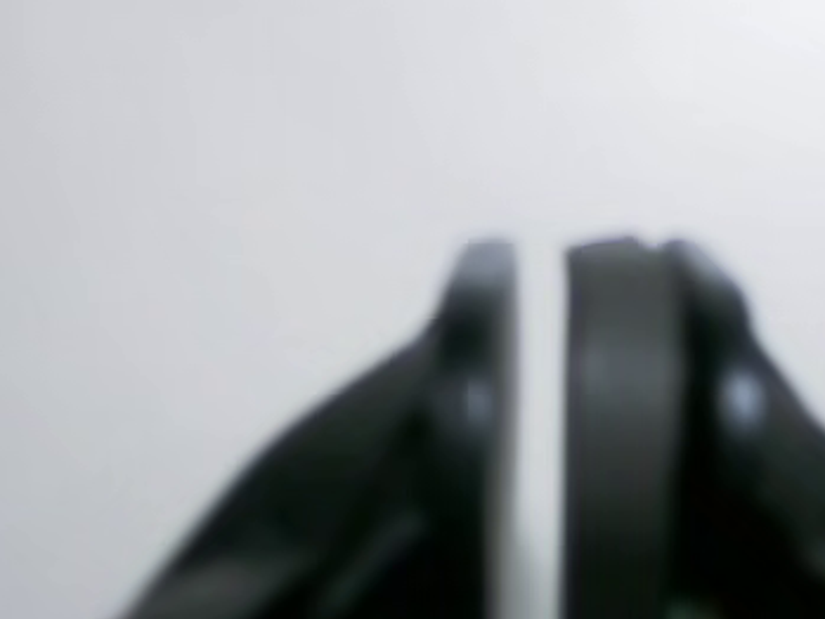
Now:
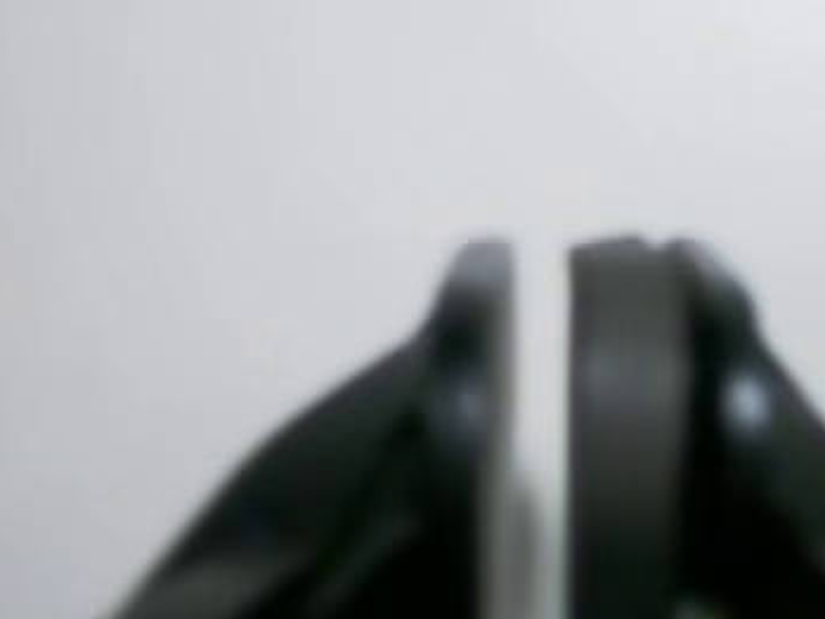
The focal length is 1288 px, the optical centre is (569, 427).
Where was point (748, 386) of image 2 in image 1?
on the gripper
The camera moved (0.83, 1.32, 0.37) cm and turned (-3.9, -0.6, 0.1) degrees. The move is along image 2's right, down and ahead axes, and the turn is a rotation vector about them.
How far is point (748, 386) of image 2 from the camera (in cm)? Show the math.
Match in image 1: it moves with the camera, so can't triangulate
Depth by eye ≈ 9.7 cm
